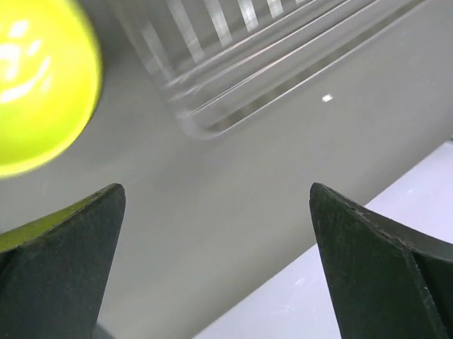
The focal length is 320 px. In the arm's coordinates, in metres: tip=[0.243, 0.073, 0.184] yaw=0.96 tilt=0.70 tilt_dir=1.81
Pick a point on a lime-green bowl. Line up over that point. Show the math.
Lime-green bowl: pixel (34, 61)
Spot straight below the gripper: (127, 110)
Gap right in the image ≈ -0.066 m
Gap up in the image ≈ 0.051 m
Image right, in the arm's axes = (cos(yaw), sin(yaw)) = (cos(0.96), sin(0.96)) = (0.574, 0.819)
Image up, in the arm's axes = (-sin(yaw), cos(yaw)) = (-0.819, 0.574)
Move = gap right · image right + gap up · image up = -0.066 · (0.574, 0.819) + 0.051 · (-0.819, 0.574) = (-0.080, -0.025) m
Goal = tip + move = (0.243, 0.073) + (-0.080, -0.025) = (0.163, 0.048) m
Length of the move = √((-0.080)² + (-0.025)²) = 0.084 m
Lined up to begin with (within 0.02 m)? 0.084 ≥ 0.02, so no
